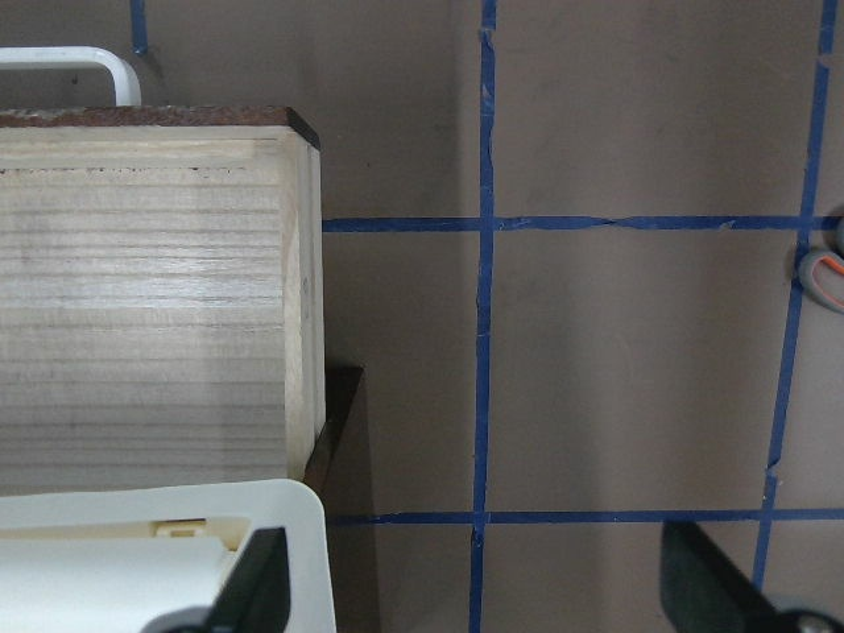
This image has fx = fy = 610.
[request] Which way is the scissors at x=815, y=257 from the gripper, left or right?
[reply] right
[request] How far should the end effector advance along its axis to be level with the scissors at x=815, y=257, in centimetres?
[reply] 30.2
